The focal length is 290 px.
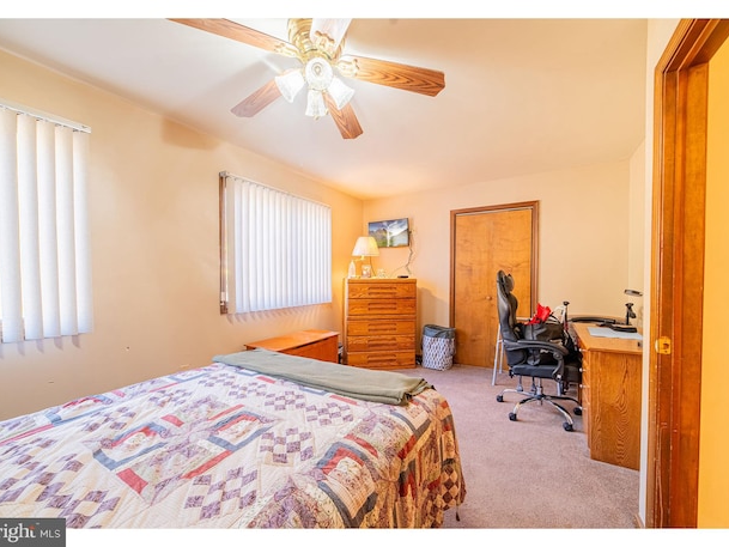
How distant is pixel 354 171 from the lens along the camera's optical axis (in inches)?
131

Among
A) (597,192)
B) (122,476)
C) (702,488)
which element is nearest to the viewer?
(122,476)

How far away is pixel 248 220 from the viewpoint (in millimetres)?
2758

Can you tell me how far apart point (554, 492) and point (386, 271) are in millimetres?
3234

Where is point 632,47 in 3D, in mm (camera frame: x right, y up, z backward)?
(1357, 1147, -1473)

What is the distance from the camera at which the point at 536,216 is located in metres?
3.44

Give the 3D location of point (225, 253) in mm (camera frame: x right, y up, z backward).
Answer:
(-1261, 184, -2574)

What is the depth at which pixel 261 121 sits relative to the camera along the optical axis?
2.22 meters

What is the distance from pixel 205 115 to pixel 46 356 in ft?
6.07

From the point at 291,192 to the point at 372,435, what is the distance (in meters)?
2.85

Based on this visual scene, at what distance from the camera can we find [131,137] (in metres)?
1.97

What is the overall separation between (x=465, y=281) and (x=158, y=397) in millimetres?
3495

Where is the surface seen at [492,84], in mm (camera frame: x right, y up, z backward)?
(778, 1152, -1756)

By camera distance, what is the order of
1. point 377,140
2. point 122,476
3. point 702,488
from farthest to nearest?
point 377,140
point 702,488
point 122,476

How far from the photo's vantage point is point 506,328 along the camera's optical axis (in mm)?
2429

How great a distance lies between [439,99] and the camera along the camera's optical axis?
1.93m

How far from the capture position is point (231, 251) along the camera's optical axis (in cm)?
264

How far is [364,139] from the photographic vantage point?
250cm

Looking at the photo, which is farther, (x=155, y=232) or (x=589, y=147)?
(x=589, y=147)

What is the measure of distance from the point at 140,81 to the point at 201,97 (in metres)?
0.33

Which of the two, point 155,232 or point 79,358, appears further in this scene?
point 155,232

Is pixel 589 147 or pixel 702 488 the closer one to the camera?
pixel 702 488

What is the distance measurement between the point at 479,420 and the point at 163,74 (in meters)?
3.27
